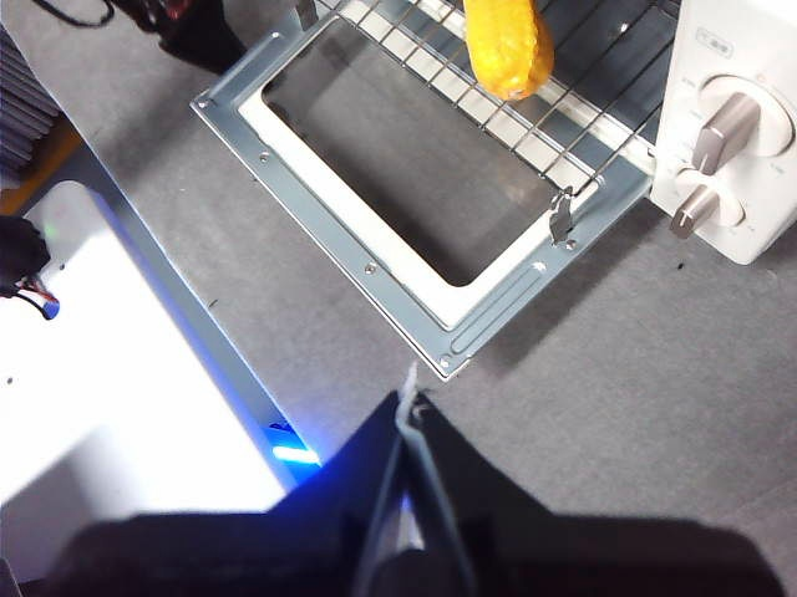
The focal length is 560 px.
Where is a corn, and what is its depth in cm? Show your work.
Position in the image: (508, 44)
Endpoints: (469, 51), (552, 48)
Size in the image = √((552 − 469)² + (51 − 48)²) = 83 px
True size ≈ 4.3 cm
Depth = focal length × true size / size in the image = 560 × 4.3 / 83 = 29.0 cm
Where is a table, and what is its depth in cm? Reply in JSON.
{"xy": [671, 412], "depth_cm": 32.6}
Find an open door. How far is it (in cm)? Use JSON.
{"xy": [374, 268], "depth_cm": 35.8}
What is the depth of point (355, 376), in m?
0.389
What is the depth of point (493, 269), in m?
0.333
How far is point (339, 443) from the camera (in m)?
0.381
